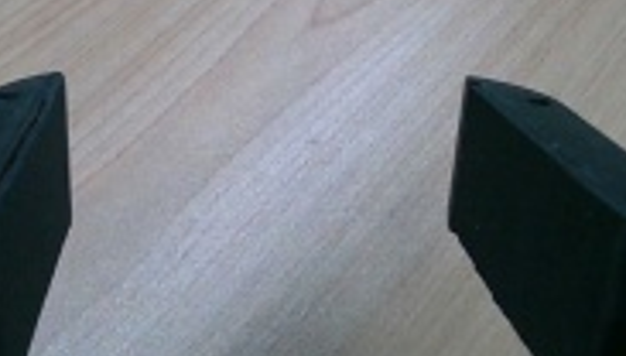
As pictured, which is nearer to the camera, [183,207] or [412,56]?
[183,207]

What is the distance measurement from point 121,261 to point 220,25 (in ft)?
0.210

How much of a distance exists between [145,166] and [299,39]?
4.8 cm

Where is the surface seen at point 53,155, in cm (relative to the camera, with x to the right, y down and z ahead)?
(-3.3, -0.3, 9.0)

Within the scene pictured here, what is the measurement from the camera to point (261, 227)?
145 mm

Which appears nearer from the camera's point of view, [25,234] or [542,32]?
[25,234]

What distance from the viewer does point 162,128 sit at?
0.158 meters

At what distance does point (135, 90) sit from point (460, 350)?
0.280 ft

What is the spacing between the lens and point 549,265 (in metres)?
0.085

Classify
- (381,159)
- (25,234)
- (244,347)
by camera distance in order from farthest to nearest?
(381,159)
(244,347)
(25,234)

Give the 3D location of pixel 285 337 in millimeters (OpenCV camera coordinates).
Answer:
(-5, 27, 134)

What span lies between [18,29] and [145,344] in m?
0.089

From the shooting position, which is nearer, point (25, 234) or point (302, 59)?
point (25, 234)

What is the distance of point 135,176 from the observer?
0.496ft

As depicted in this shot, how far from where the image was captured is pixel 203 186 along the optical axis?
15.0 cm

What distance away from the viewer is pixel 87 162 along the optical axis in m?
0.153

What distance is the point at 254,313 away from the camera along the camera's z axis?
0.136m

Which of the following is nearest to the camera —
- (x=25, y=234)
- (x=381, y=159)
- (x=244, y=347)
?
(x=25, y=234)

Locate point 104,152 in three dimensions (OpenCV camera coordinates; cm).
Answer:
(-4.5, -0.5, 15.5)

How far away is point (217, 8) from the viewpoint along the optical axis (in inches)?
7.00

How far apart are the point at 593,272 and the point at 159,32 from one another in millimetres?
122

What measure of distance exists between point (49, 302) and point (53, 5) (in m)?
0.081

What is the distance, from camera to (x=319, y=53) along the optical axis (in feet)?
0.557
